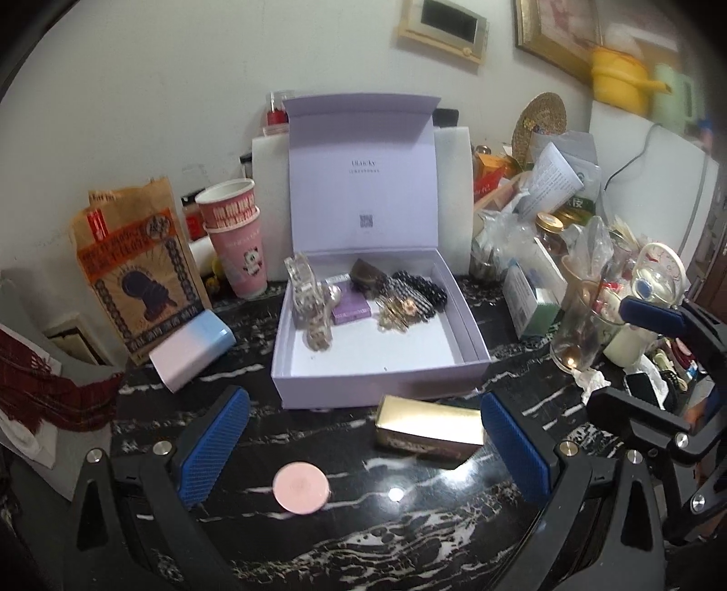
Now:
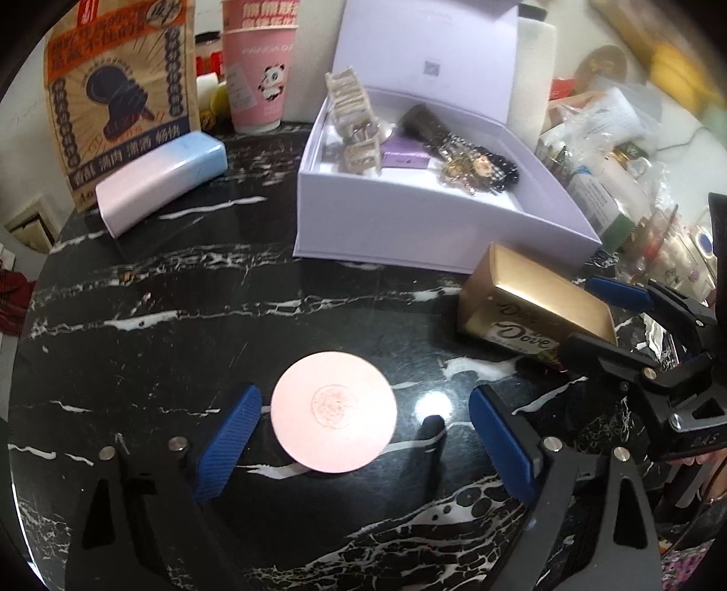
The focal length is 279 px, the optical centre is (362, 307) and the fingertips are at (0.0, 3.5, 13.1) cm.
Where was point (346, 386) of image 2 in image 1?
[304, 477]
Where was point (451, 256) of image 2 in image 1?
[371, 398]
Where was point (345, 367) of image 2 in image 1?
[305, 469]
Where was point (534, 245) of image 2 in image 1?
[438, 379]
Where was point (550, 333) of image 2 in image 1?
[425, 443]
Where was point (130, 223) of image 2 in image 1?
[182, 385]
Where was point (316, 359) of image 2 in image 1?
[292, 465]
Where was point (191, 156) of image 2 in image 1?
[211, 339]
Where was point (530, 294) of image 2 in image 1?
[404, 426]
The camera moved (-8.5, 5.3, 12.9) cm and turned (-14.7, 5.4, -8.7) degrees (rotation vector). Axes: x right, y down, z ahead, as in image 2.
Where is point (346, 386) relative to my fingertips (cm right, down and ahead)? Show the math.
Match in image 1: (304, 477)
Lens distortion: too large to triangulate
Estimated depth ≈ 10.9 cm
Right of the camera = (x - centre x) · depth / focal length = (346 - 362) · 10.9 / 279 = -0.6 cm
Down from the camera = (y - centre y) · depth / focal length = (386 - 307) · 10.9 / 279 = 3.1 cm
Offset = (right, down, depth) - fingertips = (-0.6, 3.1, 10.9) - (0.0, 3.5, 13.1) = (-0.6, -0.4, -2.2) cm
Would the fingertips close on that exact spot? yes
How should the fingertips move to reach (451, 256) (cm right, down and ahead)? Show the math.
Match in image 1: (371, 398)
Lens distortion: small
With the camera's turn undone = (371, 398) rotated by (14.7, -5.4, 8.7) degrees = (337, 322)
Parallax in x = 337 - 451 = -114 px
Pixels from centre = 337 - 362 = -25 px
Depth = (focal length · move right - pixels from centre · move ahead) / parallax = (279 · (-8.5) - (-25) · 12.9) / (-114) = (-2371.5 - (-322.5)) / (-114) = -2049 / (-114) = 18.0 cm
Right of the camera ≈ 6.1 cm
Down from the camera ≈ -3.5 cm
Offset = (right, down, depth) - fingertips = (6.1, -3.5, 18.0) - (0.0, 3.5, 13.1) = (6.1, -7.0, 4.9) cm
Would the fingertips close on that exact spot? no
